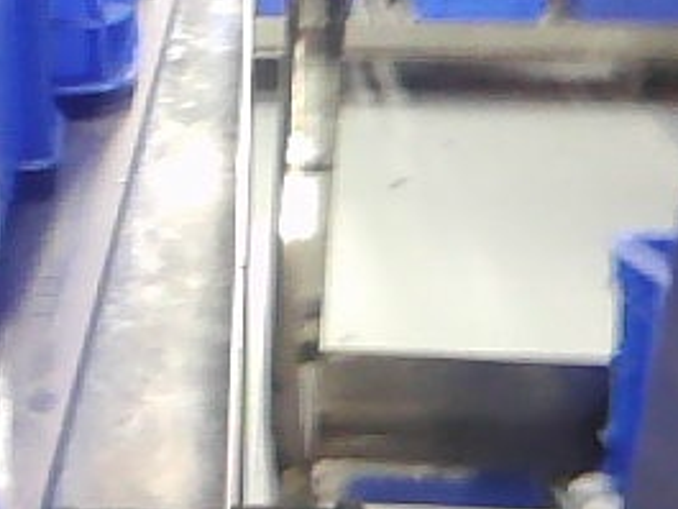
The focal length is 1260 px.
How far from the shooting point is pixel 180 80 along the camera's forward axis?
55.2 centimetres

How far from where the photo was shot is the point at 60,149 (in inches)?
17.56

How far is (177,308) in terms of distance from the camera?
0.355 metres

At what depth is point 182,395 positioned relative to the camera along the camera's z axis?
312 mm

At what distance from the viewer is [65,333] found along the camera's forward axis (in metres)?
0.336

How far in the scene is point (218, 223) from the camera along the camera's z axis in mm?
416

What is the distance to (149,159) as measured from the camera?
464 millimetres

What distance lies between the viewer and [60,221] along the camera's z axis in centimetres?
40.2

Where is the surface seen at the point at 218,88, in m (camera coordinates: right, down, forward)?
(-0.053, -0.073, 0.554)

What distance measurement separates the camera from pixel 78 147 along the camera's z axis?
46.1 cm
